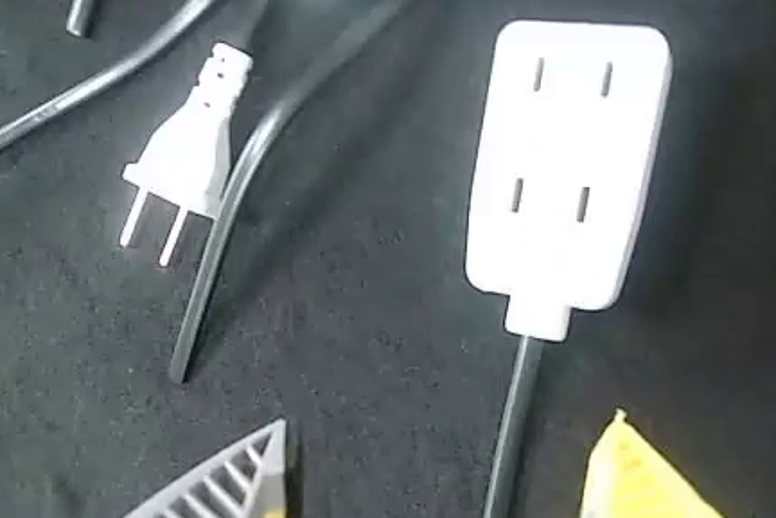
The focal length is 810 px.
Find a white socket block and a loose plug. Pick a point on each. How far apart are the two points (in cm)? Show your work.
White socket block: pixel (566, 160), depth ≈ 15.0 cm
Loose plug: pixel (184, 178), depth ≈ 18.9 cm
Difference across the image ≈ 7.7 cm
Depth difference = 18.9 − 15.0 = 3.9 cm
Distance = √(difference across the image² + depth difference²) = √(7.7² + 3.9²) = 8.6 cm
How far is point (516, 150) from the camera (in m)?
0.153
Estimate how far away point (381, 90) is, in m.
0.182
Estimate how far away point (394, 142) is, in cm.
18.1
